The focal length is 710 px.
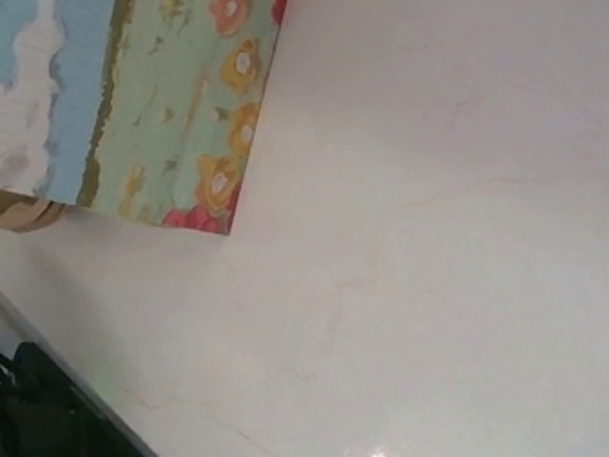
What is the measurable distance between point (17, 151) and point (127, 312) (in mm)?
218

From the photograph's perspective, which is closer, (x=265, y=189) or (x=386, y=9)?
(x=386, y=9)

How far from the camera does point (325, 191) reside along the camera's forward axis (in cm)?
42.3

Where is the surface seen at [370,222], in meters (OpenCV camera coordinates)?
(0.036, -0.004, 0.402)

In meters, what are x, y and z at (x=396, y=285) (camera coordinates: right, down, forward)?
(0.048, 0.030, 0.386)

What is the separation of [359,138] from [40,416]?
280 millimetres

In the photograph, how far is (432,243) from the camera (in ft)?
1.24

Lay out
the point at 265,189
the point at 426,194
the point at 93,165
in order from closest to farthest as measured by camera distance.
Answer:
the point at 93,165, the point at 426,194, the point at 265,189

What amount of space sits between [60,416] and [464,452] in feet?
0.92

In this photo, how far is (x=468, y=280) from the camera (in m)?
0.36

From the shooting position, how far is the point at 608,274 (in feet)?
1.07

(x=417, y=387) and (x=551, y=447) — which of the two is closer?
(x=551, y=447)

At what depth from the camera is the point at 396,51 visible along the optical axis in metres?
0.41

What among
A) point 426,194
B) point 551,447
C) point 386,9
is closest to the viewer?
point 551,447

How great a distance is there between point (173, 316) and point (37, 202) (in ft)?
0.43

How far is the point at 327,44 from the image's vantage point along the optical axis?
1.441 feet

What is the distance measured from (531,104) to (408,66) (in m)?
0.08

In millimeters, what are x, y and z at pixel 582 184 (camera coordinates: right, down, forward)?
(127, -20, 338)

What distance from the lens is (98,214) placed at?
548 mm

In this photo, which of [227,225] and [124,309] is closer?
[227,225]

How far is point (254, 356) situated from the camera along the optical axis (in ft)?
1.43

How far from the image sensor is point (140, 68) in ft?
1.20

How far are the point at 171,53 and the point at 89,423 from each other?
27.4 cm
